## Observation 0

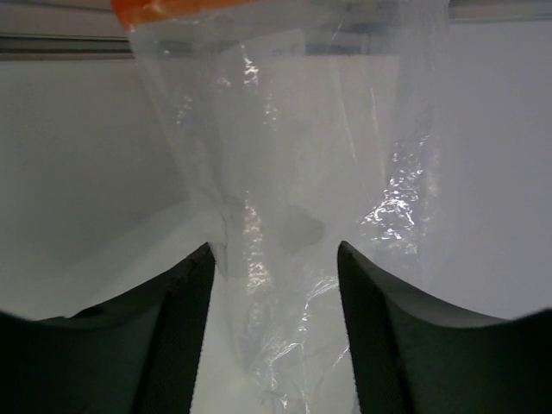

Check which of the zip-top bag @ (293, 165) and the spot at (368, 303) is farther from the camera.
the zip-top bag @ (293, 165)
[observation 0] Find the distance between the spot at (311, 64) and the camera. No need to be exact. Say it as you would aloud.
nine inches
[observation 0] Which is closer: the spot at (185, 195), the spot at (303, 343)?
the spot at (185, 195)
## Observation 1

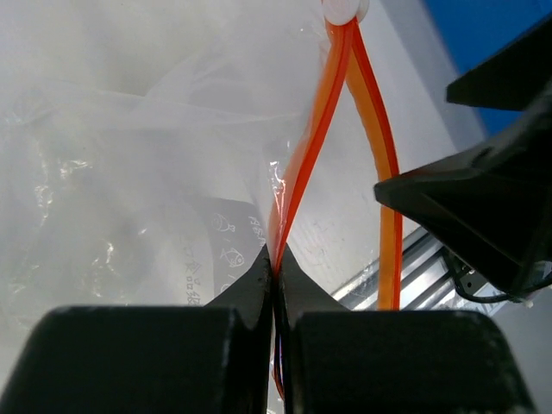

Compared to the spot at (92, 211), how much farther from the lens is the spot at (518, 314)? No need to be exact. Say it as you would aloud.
six inches
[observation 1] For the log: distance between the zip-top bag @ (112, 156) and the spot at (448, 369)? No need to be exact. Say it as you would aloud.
twelve inches
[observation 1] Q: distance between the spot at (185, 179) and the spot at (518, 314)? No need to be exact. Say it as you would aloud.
eighteen inches
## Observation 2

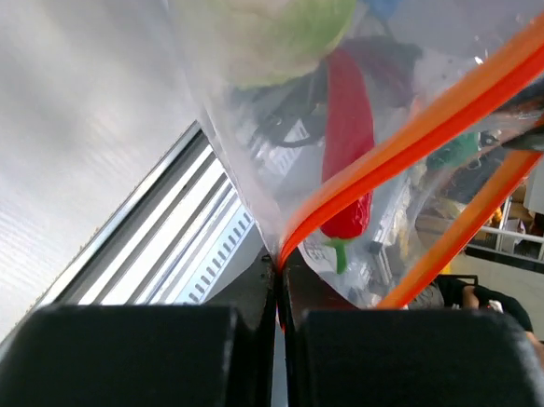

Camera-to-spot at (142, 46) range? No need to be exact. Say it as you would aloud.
twelve inches
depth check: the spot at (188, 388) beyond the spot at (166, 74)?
no
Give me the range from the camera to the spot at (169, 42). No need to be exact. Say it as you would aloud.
thirteen inches
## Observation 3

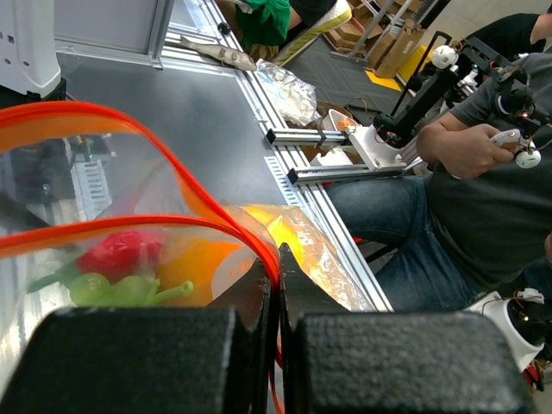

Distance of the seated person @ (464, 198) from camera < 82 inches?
yes
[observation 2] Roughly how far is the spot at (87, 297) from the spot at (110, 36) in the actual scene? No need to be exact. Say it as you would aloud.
eight inches
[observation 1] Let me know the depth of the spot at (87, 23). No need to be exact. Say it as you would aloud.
eleven inches
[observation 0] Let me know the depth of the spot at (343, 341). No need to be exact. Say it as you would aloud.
fourteen inches
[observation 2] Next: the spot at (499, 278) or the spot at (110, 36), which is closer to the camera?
the spot at (110, 36)
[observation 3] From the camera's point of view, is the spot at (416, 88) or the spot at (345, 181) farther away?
the spot at (416, 88)
